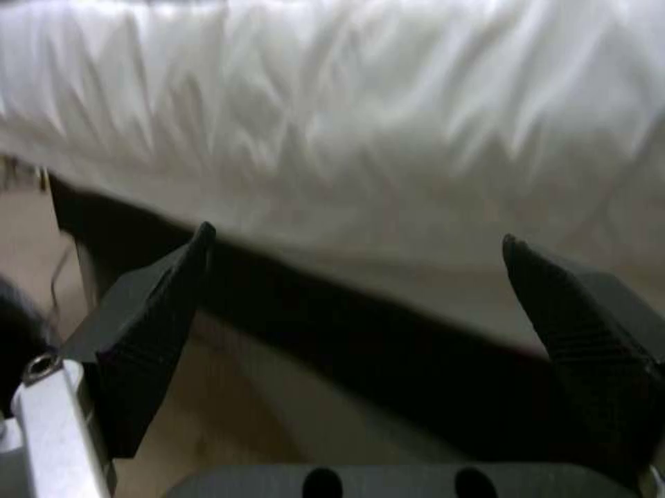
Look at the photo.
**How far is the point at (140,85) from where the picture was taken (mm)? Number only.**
421

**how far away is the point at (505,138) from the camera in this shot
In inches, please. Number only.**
9.4

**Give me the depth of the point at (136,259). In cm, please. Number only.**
62.3

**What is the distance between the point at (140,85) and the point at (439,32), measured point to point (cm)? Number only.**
36.3

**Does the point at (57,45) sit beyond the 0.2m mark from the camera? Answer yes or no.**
yes

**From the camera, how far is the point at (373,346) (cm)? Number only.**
39.8

